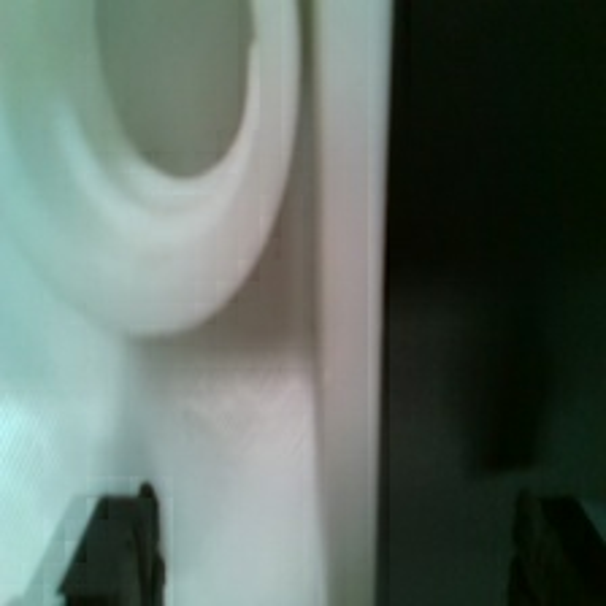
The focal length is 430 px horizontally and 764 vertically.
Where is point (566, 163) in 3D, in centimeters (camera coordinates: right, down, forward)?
(4.8, -1.4, 8.0)

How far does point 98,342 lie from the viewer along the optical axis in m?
0.082

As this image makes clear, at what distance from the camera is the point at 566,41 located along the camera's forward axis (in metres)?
0.075

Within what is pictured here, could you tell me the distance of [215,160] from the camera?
0.075 meters

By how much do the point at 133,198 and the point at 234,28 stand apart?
2.3cm

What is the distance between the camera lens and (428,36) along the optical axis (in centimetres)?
7.4

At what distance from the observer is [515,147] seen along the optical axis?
0.079m

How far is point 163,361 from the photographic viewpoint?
0.084 metres

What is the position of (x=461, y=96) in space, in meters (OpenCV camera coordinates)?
(0.027, -0.020, 0.076)

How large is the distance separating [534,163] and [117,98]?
0.246 ft

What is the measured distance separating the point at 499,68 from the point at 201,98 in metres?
0.052

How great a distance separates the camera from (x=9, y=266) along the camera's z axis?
7.8 centimetres

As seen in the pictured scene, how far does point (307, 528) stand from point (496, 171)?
0.057 metres

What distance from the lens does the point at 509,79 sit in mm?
76

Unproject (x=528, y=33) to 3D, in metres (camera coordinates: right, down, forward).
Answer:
(0.039, -0.026, 0.075)

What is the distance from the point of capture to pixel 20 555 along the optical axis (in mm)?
92
